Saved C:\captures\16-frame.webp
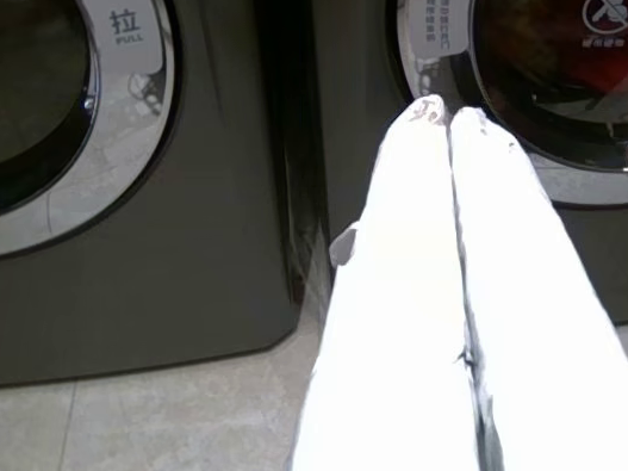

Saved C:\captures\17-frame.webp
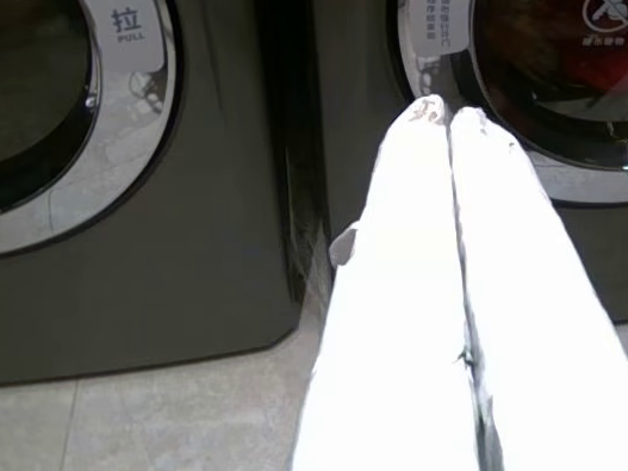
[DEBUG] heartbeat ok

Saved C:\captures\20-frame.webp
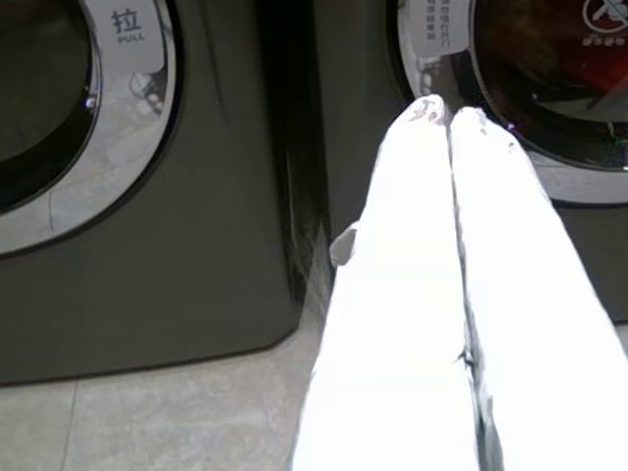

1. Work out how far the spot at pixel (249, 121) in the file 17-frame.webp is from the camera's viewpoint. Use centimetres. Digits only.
80.0
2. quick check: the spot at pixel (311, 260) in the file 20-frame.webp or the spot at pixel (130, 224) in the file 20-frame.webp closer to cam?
spot at pixel (130, 224) in the file 20-frame.webp
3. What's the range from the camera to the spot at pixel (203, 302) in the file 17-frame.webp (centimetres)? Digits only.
100.7
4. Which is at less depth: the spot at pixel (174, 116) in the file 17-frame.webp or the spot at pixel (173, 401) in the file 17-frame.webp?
spot at pixel (174, 116) in the file 17-frame.webp
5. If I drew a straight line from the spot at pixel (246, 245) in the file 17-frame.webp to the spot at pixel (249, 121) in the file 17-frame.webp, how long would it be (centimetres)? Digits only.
19.1
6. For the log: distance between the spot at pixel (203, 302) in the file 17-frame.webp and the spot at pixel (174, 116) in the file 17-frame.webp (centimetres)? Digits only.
31.3
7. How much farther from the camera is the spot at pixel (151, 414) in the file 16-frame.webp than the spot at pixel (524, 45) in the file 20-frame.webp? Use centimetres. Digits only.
36.7
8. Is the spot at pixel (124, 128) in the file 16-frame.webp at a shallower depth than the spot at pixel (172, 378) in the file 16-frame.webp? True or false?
true
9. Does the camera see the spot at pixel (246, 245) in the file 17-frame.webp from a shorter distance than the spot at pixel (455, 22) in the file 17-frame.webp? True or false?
false
